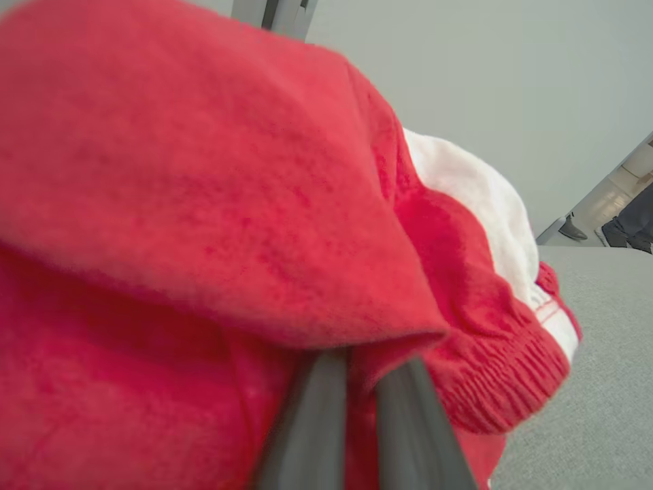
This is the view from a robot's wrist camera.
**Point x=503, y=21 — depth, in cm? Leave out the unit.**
44

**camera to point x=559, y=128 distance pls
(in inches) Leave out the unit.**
26

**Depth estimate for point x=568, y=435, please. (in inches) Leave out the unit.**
8

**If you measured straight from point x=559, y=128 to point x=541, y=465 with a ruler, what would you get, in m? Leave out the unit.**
0.69

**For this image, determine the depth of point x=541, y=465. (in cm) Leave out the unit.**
18

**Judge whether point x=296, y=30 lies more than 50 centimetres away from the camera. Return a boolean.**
False

